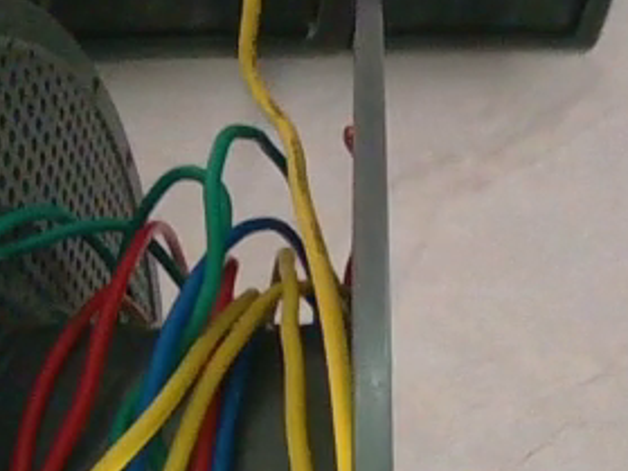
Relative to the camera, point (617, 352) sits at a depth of 0.377 m.
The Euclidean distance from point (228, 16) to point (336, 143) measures 0.071 m.
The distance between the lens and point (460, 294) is 0.357 m.
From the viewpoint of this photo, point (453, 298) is 0.356 m away.
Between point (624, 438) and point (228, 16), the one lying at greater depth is point (624, 438).
